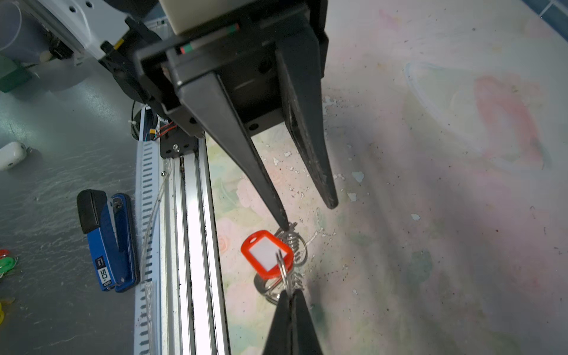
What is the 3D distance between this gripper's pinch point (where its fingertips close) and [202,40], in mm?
123

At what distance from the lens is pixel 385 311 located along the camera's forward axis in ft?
0.872

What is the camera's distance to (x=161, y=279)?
31.3 cm

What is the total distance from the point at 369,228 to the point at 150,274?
351mm

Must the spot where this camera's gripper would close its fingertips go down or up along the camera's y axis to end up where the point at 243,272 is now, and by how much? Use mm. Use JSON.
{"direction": "down", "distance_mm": 74}

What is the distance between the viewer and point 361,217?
310mm

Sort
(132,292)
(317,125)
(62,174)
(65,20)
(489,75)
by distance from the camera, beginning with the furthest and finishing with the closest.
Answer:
1. (62,174)
2. (489,75)
3. (132,292)
4. (65,20)
5. (317,125)

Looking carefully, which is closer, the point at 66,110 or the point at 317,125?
the point at 317,125

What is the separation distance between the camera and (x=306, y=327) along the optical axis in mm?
71

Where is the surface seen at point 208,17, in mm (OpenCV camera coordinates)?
(-38, -75, 96)

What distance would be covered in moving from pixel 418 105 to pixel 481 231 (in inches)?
8.57

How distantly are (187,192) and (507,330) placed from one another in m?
0.493

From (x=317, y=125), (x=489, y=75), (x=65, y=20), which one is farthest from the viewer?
(x=489, y=75)

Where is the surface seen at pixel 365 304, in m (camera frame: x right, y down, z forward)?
(0.107, 0.152, 0.271)

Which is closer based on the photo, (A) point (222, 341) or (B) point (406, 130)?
(A) point (222, 341)

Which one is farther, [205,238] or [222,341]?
[205,238]

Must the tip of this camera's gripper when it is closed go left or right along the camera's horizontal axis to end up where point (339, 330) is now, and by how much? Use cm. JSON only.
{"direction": "right", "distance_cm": 6.9}

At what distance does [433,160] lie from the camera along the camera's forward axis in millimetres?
330

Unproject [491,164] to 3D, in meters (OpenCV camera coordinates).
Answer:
(0.327, -0.030, 0.318)

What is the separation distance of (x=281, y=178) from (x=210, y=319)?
0.224 meters

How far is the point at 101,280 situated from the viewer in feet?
0.932

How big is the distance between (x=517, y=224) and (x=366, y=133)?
24.5cm

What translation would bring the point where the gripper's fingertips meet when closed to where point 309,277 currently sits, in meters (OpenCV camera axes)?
(0.032, 0.075, 0.195)

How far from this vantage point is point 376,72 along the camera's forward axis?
15.90 inches

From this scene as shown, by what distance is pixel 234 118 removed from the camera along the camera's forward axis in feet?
0.321

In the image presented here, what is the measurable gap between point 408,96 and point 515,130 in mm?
174

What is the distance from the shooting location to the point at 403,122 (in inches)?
14.12
